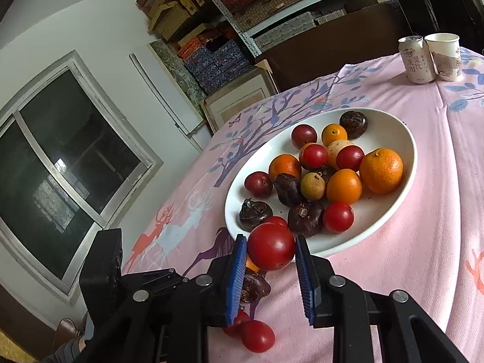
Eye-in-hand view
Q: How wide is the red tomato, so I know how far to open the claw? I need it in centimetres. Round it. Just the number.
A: 3
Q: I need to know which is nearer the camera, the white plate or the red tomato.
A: red tomato
